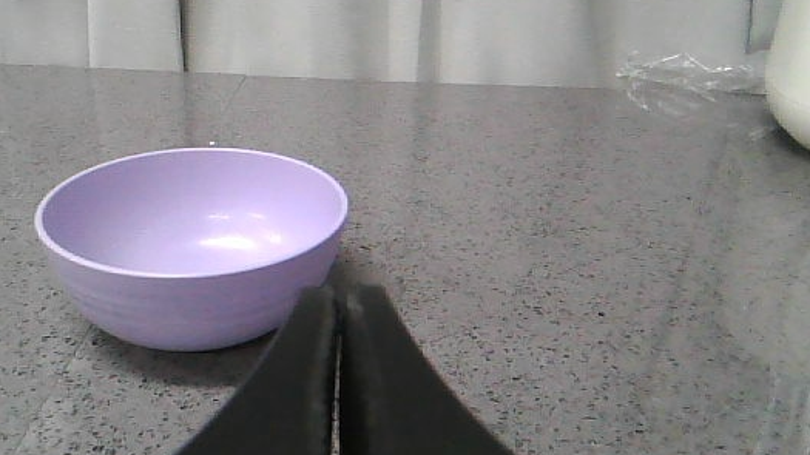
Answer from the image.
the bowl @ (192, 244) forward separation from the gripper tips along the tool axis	0.24 m
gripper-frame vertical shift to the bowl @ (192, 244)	Down by 0.11 m
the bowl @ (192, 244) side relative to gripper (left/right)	Left
